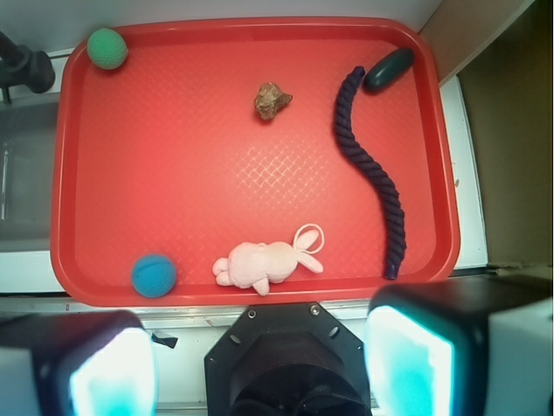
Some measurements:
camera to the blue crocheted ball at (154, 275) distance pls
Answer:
approximately 25.3 cm
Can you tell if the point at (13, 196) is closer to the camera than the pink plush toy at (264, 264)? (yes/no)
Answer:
no
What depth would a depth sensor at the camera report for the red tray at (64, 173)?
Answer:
approximately 28.5 cm
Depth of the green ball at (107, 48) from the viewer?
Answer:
approximately 28.6 cm
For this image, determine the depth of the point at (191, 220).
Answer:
approximately 29.2 cm
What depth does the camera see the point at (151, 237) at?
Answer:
approximately 28.9 cm
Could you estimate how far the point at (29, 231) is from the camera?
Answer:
approximately 29.9 cm
